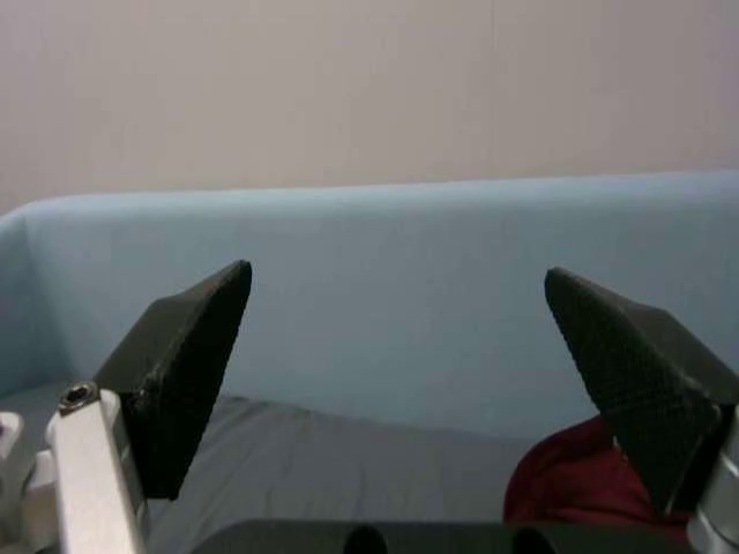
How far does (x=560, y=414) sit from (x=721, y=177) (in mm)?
405

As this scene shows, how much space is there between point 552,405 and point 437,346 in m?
0.230

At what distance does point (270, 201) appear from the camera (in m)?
0.802

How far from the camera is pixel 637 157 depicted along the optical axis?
0.750m

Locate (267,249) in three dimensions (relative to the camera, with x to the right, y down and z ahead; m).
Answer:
(-0.213, -0.051, 0.805)

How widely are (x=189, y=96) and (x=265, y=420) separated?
61.5 cm

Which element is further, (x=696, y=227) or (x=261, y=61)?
(x=261, y=61)

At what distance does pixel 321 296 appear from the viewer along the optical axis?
0.790 m

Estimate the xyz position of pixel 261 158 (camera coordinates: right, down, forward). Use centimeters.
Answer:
(-25.4, -22.3, 90.7)

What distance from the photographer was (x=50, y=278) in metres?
0.952

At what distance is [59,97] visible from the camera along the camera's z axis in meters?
0.988

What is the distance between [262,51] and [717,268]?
0.939 meters

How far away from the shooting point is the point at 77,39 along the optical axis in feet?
3.098

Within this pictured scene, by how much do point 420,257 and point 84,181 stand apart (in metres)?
0.939

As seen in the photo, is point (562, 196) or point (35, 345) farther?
point (35, 345)

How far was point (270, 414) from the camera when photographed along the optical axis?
2.562 feet

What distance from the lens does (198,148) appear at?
935 millimetres

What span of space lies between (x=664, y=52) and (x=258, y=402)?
973mm

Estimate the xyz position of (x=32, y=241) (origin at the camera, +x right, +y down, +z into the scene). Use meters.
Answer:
(-0.843, -0.076, 0.941)

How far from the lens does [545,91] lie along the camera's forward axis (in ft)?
2.492
